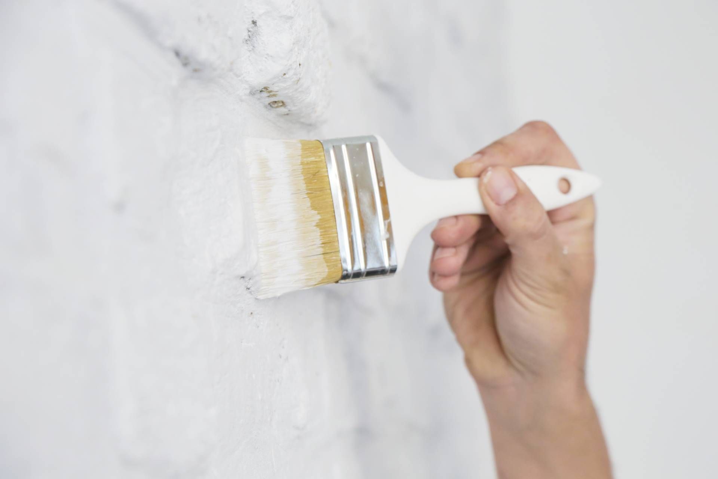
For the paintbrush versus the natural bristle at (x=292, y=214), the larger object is the paintbrush.
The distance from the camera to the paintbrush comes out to 50 cm.
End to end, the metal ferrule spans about 7 cm.
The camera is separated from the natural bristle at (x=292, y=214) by 49 cm.
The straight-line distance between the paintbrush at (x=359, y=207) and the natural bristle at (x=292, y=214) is 4 cm.
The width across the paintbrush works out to 7 cm.
